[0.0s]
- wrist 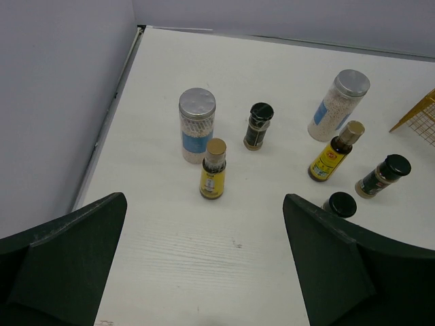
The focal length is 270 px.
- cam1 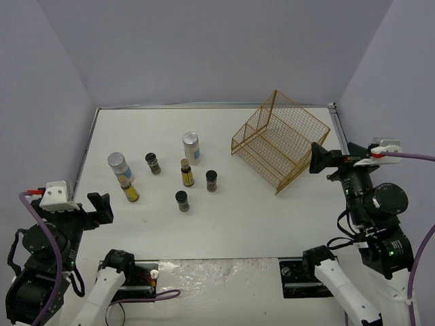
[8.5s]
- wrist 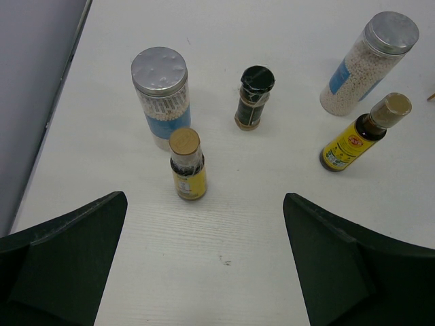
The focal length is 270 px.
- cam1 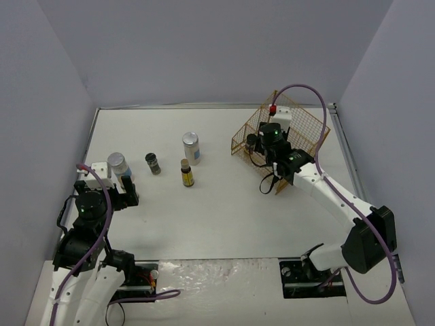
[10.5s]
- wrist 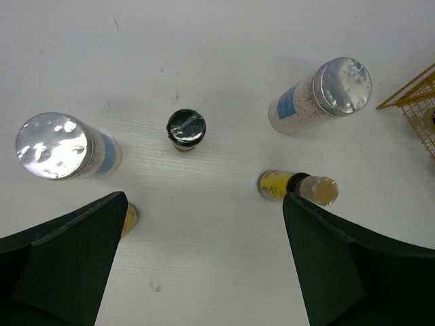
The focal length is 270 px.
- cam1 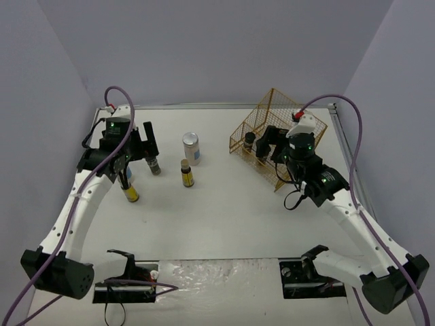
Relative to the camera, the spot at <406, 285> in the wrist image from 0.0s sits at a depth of 2.2 inches.
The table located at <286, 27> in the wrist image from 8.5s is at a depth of 19.5 inches.
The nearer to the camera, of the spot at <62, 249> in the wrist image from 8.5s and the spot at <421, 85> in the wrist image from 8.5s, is the spot at <62, 249> in the wrist image from 8.5s.
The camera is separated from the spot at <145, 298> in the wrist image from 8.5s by 12.9 inches.
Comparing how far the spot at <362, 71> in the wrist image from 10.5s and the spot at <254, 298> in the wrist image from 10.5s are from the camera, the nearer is the spot at <362, 71> in the wrist image from 10.5s.
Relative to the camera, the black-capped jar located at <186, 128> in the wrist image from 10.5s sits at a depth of 11.0 inches.
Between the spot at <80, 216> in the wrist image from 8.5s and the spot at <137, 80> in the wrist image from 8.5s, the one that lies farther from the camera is the spot at <137, 80> in the wrist image from 8.5s.
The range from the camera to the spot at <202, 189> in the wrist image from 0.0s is 18.4 inches.
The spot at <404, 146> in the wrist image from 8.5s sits 16.4 inches from the camera.
